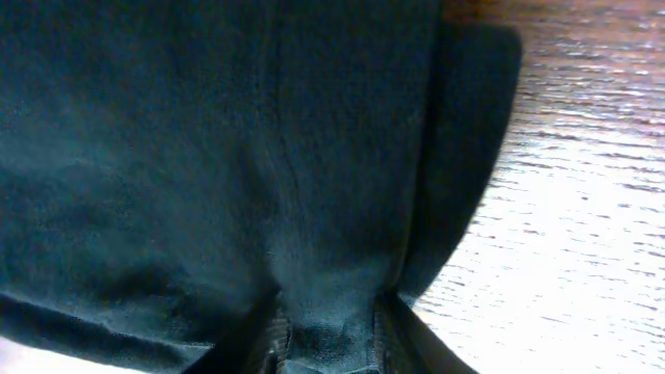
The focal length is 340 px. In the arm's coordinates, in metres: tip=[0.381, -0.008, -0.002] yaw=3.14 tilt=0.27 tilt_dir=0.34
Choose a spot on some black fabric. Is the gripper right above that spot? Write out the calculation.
Black fabric: pixel (250, 141)
Going straight down, the gripper lands at: (328, 309)
Gap right in the image ≈ -0.019 m
Gap up in the image ≈ 0.047 m
Image right, in the arm's axes = (cos(yaw), sin(yaw)) = (cos(3.14), sin(3.14)) = (-1.000, 0.002)
Image up, in the arm's axes = (-sin(yaw), cos(yaw)) = (-0.002, -1.000)
Move = gap right × image right + gap up × image up = -0.019 × (-1.000, 0.002) + 0.047 × (-0.002, -1.000) = (0.019, -0.047) m
New position = tip + move = (0.381, -0.008) + (0.019, -0.047) = (0.400, -0.055) m
Length of the move = √(0.019² + (-0.047)²) = 0.051 m
Lined up (within 0.02 m)? 0.051 ≥ 0.02, so no
